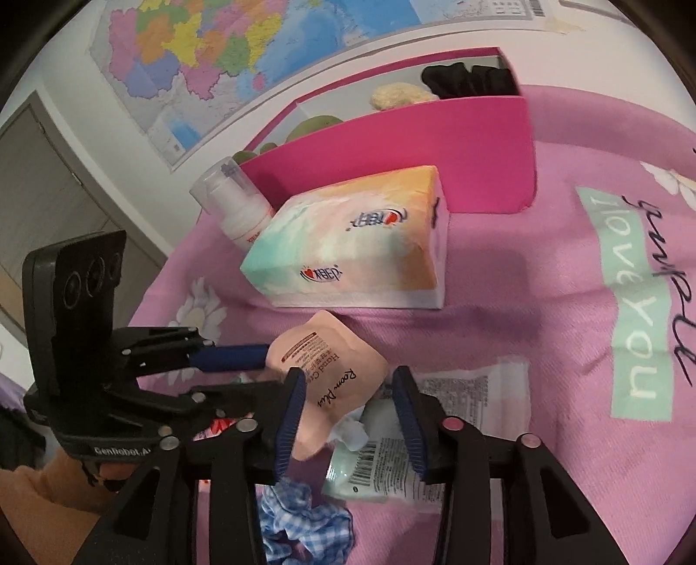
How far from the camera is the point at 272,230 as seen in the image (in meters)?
0.170

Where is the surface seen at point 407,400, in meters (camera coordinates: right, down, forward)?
(0.021, 0.035, 0.092)

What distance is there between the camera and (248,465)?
0.206 ft

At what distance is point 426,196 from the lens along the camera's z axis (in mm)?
130

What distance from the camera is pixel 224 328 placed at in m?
0.231

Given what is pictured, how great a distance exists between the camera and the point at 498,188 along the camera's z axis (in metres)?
0.148

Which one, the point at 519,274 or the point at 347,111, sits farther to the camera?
the point at 347,111

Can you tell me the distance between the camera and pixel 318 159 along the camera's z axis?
18.3 cm

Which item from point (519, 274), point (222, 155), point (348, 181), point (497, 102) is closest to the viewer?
point (497, 102)

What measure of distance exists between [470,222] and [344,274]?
0.348 feet

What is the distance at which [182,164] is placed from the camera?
563 millimetres

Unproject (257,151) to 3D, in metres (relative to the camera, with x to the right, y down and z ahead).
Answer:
(-0.108, -0.178, 0.261)

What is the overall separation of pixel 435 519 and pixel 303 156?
24.3cm

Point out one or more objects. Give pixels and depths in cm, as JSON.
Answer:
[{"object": "pink cloth", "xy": [523, 304], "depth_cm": 12.3}]

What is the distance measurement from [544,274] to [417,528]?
0.489 feet

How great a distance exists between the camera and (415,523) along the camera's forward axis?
0.087 metres

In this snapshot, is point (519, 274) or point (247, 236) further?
point (247, 236)

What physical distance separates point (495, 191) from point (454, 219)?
0.130 feet
